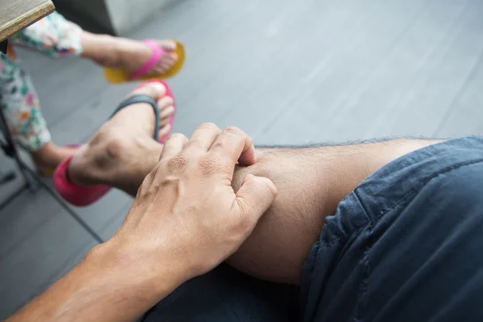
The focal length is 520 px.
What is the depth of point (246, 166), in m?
0.709
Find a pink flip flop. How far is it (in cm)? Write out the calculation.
Pixel: (101, 190)
Opposite edges: (65, 199), (168, 84)
Apparent size = √((168 - 65)² + (199 - 84)²) = 154 px
True size ≈ 27.9 cm
Distance = focal length · true size / apparent size = 520 · 27.9 / 154 = 94.2 cm
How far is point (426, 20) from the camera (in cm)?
141.9
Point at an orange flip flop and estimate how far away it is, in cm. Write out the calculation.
Pixel: (149, 65)
Opposite edges: (107, 79), (185, 52)
Apparent size = √((185 - 107)² + (79 - 52)²) = 83 px
True size ≈ 18.8 cm
Distance = focal length · true size / apparent size = 520 · 18.8 / 83 = 117.8 cm
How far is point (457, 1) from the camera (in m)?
1.475
